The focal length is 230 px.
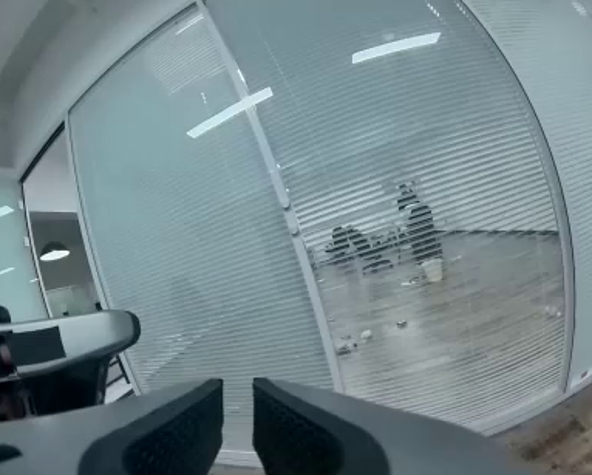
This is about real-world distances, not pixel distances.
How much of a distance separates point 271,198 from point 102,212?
1.017 metres

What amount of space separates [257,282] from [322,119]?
712 millimetres

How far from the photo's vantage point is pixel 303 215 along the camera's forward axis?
0.929m

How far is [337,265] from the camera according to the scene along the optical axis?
3.002 feet

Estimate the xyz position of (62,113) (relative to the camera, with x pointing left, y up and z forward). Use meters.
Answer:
(1.611, 1.005, 1.093)

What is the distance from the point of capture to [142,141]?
102.8 cm

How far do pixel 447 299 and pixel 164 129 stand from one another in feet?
4.801

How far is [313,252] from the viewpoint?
92.3 centimetres

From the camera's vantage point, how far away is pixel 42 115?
3.697ft

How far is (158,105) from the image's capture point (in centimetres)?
101.3

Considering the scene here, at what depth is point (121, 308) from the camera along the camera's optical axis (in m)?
1.068

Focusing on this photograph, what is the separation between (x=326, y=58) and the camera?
0.915 meters

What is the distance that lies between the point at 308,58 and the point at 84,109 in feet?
4.802

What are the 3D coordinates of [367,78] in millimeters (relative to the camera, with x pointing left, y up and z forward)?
(-313, 646, 899)

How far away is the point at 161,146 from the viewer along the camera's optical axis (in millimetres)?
1012

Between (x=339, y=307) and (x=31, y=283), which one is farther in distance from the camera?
(x=31, y=283)

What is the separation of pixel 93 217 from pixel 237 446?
5.385ft

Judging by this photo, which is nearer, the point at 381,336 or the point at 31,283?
the point at 381,336

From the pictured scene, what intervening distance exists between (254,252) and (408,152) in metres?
0.725

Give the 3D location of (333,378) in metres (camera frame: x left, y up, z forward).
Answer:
(-0.183, -0.591, 0.913)
